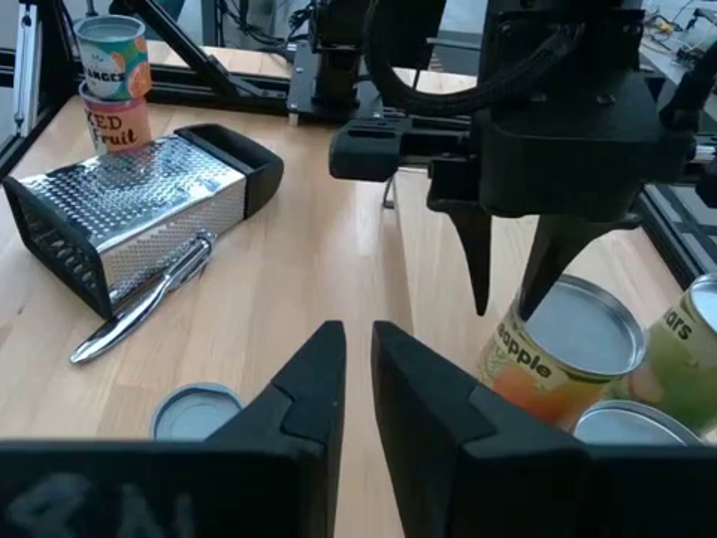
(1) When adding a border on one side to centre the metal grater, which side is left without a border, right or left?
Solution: Right
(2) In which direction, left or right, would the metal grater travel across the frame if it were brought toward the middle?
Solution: Right
